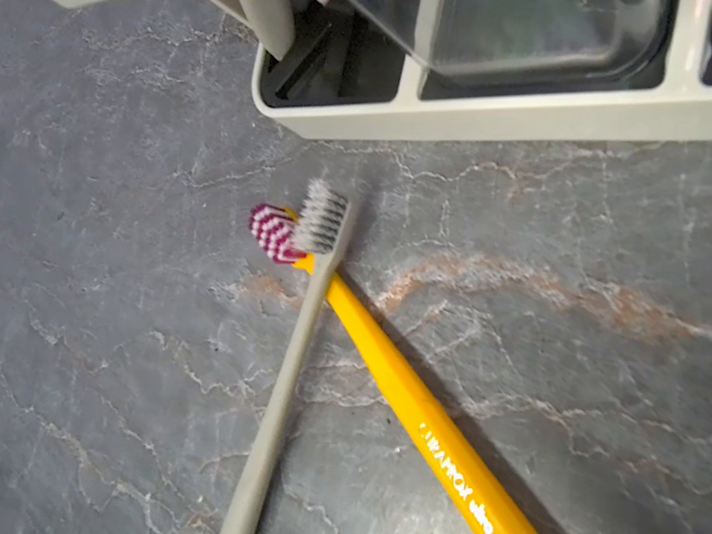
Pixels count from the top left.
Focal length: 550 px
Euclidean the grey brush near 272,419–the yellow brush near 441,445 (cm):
6.6
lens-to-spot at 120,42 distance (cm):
33.2
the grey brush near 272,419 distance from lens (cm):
19.1
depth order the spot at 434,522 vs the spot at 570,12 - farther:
spot at 434,522
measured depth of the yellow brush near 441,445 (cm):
14.8
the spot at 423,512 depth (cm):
15.7
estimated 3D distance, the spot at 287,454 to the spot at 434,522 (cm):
6.3
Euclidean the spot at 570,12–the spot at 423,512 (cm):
13.1
